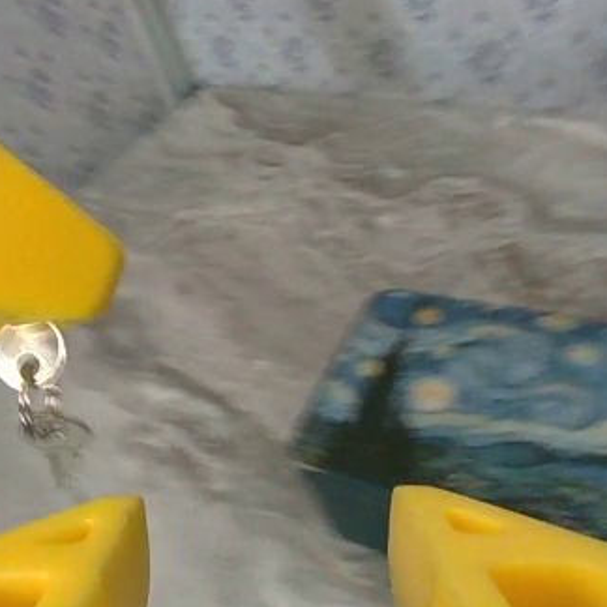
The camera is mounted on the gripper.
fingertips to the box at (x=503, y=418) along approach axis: 214 millimetres
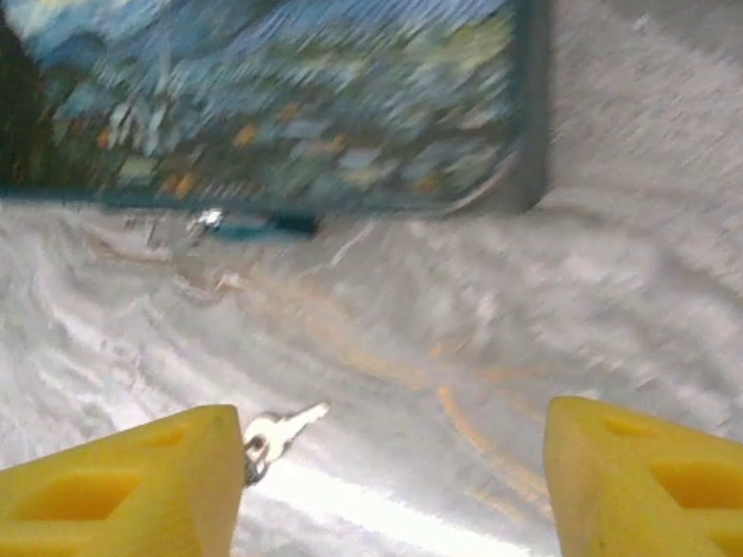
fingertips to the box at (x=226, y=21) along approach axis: 58 millimetres
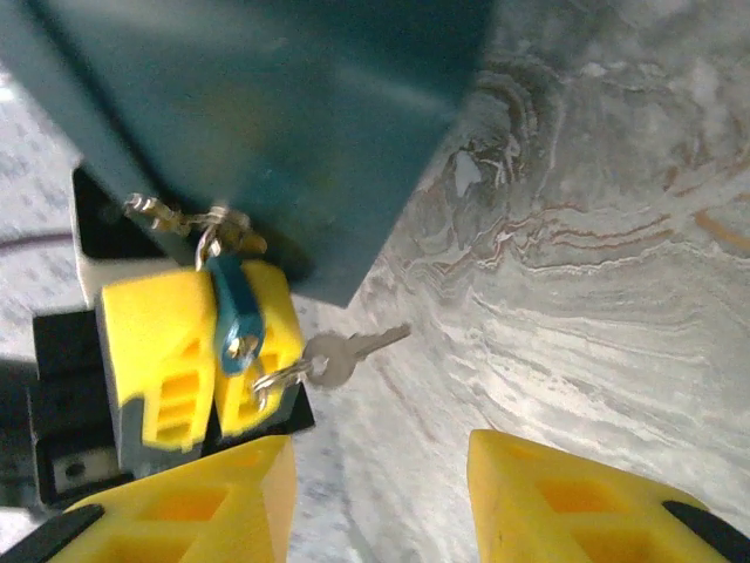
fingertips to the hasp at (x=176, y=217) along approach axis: 49 millimetres
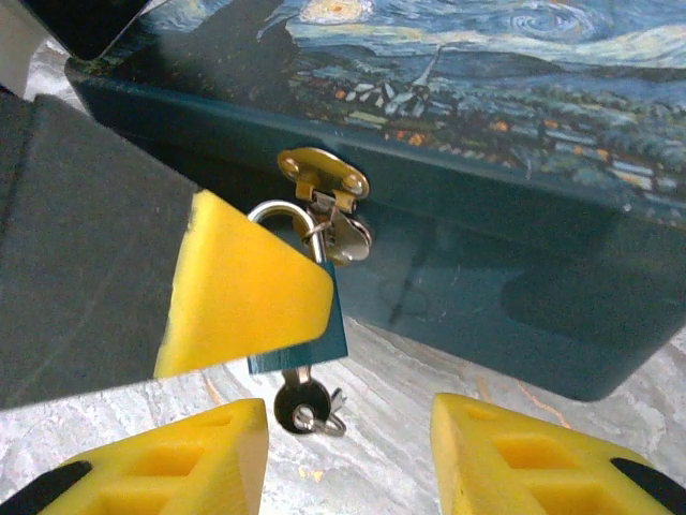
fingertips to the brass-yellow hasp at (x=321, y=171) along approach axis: 35 millimetres
